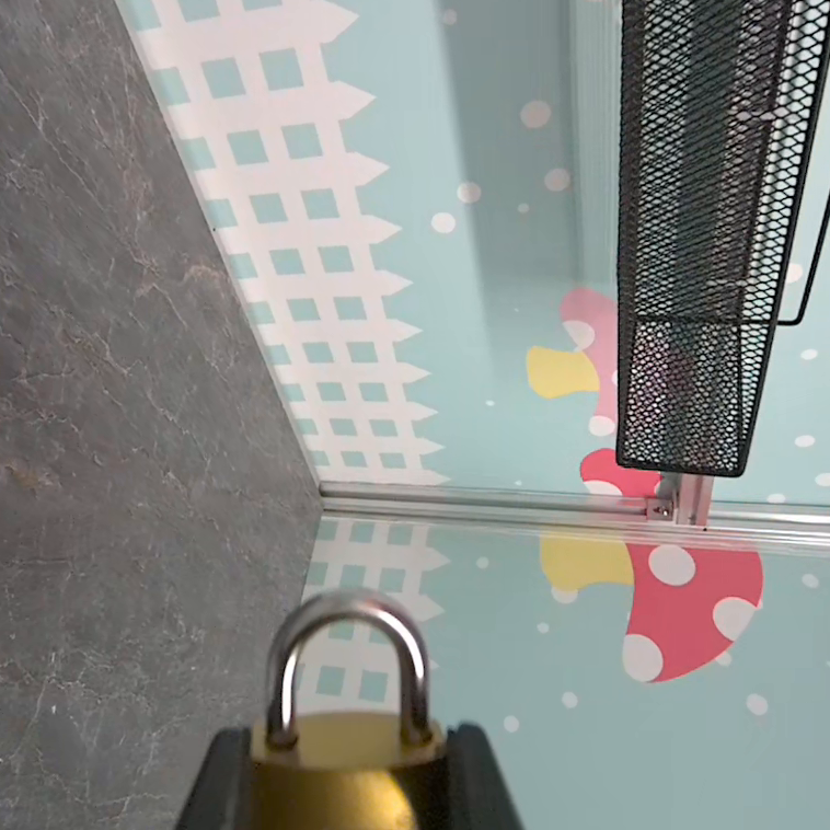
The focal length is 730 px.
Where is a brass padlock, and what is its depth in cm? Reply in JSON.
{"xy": [348, 773], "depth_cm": 8.2}
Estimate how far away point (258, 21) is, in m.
0.549
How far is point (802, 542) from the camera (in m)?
0.793
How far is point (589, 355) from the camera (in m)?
0.719
